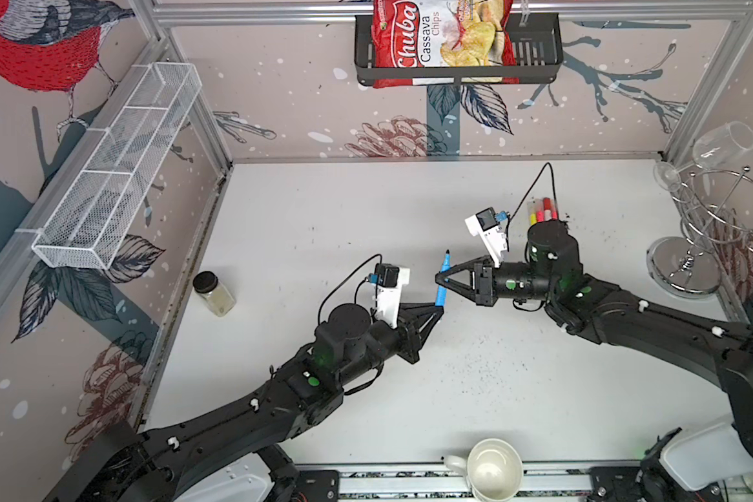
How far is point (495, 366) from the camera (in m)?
0.885
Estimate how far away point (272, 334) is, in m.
0.957
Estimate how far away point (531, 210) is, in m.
1.122
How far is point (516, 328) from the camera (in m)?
0.935
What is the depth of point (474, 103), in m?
1.164
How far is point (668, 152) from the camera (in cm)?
125.2
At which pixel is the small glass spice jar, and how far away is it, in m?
(209, 287), 0.886 m
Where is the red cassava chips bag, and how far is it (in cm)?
(418, 38), 89.9 cm
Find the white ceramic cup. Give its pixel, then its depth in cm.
(493, 466), 76.6 cm
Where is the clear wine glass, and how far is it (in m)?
(737, 137), 0.824 m
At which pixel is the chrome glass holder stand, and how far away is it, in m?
(727, 207), 1.034 m
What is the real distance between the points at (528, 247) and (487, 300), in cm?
10.7
